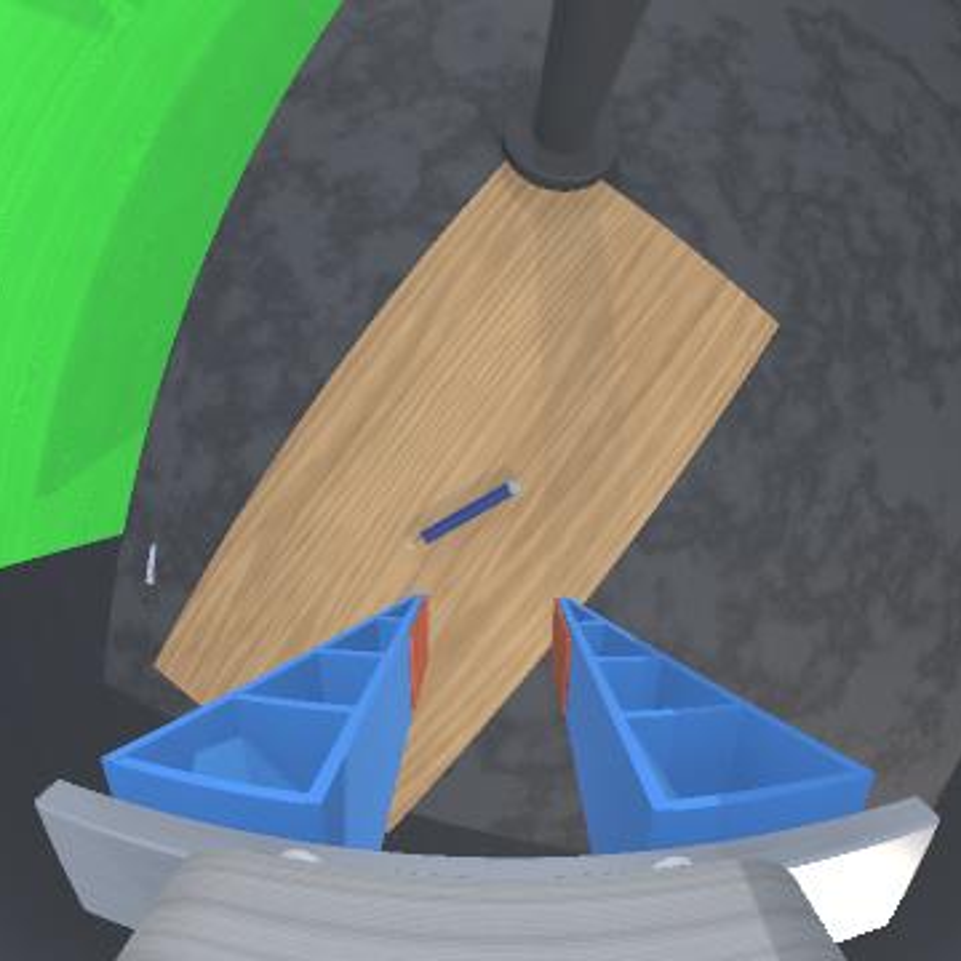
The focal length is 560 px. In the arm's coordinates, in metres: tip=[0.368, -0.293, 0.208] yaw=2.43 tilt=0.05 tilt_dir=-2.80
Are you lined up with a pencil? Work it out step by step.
Pencil: at (468, 513)
Where the gripper would land: (483, 509)
Error right in the picture ≈ -0.010 m
Error up in the picture ≈ -0.004 m
Picture right, in the arm's axes = (cos(yaw), sin(yaw)) = (cos(2.43), sin(2.43)) = (-0.757, 0.653)
Picture up, in the arm's axes = (-sin(yaw), cos(yaw)) = (-0.653, -0.757)
Move = error right × picture right + error up × picture up = -0.010 × (-0.757, 0.653) + (-0.004) × (-0.653, -0.757) = (0.010, -0.004) m
Target = tip + move = (0.368, -0.293) + (0.010, -0.004) = (0.378, -0.297) m
Length of the move = √(0.010² + (-0.004)²) = 0.011 m
Lined up (within 0.02 m)? 0.011 < 0.02, so yes
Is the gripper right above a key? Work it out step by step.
Key: at (148, 585)
Where the gripper would land: (483, 509)
Error right in the picture ≈ -0.271 m
Error up in the picture ≈ -0.073 m
Picture right, in the arm's axes = (cos(yaw), sin(yaw)) = (cos(2.43), sin(2.43)) = (-0.757, 0.653)
Picture up, in the arm's axes = (-sin(yaw), cos(yaw)) = (-0.653, -0.757)
Move = error right × picture right + error up × picture up = -0.271 × (-0.757, 0.653) + (-0.073) × (-0.653, -0.757) = (0.253, -0.122) m
Target = tip + move = (0.368, -0.293) + (0.253, -0.122) = (0.621, -0.415) m
Length of the move = √(0.253² + (-0.122)²) = 0.281 m
Lined up (within 0.02 m)? 0.281 ≥ 0.02, so no
